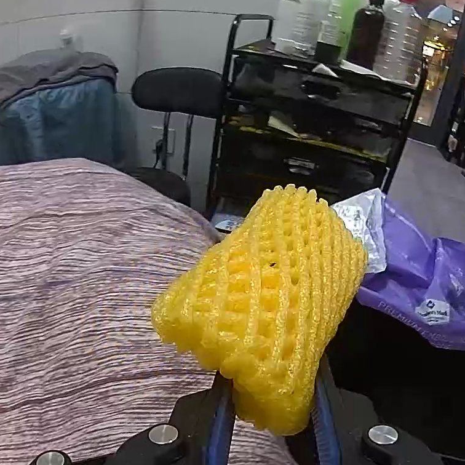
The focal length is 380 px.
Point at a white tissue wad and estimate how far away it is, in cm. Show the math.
Pixel: (361, 213)
Endpoints: (355, 195), (386, 257)
Apparent size = sqrt((386 - 355)^2 + (257 - 195)^2) = 69 px
True size ≈ 4.5 cm
Depth = focal length * true size / apparent size = 380 * 4.5 / 69 = 24.8 cm
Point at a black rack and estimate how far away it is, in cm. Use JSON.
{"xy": [351, 121], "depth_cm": 63.6}
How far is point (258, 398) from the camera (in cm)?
9.1
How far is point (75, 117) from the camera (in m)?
0.821
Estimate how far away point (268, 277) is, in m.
0.107
